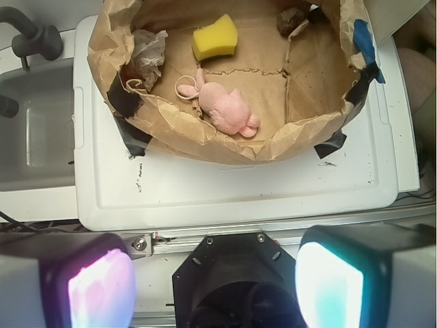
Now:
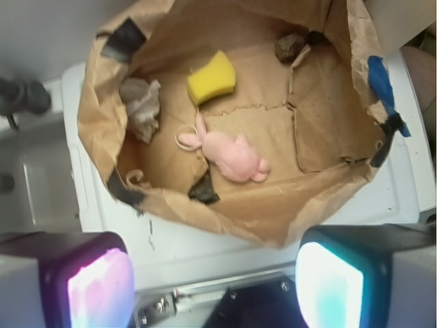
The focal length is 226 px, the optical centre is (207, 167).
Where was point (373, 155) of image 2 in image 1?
[348, 90]
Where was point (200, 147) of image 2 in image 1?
[197, 97]
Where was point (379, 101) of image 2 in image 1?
[360, 52]
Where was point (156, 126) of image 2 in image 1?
[159, 76]
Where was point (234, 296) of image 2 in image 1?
[210, 242]
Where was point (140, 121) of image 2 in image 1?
[144, 63]
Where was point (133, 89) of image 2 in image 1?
[142, 37]
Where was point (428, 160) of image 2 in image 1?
[411, 142]
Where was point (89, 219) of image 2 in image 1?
[82, 155]
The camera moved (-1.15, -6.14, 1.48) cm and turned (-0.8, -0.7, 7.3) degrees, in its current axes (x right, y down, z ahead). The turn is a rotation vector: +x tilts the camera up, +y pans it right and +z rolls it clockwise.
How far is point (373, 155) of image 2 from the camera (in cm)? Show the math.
Match in image 1: (348, 90)
Lens distortion: too large to triangulate
Depth: about 13.8 cm
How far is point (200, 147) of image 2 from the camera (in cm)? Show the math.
Match in image 1: (197, 97)
Lens distortion: small
With the camera's turn undone = (197, 97) rotated by (0.8, 0.7, -7.3) degrees = (191, 95)
Shift in y = 95 - 147 = -52 px
Pixels from centre = 95 - 167 = -72 px
Depth = (focal length * move down - pixels from centre * move ahead) / shift = (226 * (-6.14) - (-72) * 1.48) / (-52) = (-1387.64 - (-106.56)) / (-52) = -1281.08 / (-52) = 24.6 cm
